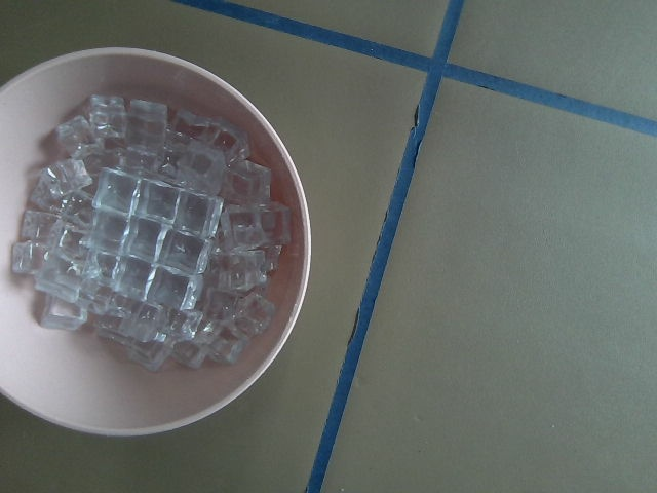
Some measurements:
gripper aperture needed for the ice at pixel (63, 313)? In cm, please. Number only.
1.7
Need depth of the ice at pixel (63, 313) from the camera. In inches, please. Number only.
11.7
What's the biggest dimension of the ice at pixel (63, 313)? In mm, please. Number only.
26
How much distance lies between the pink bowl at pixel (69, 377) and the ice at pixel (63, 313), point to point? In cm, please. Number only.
4.0
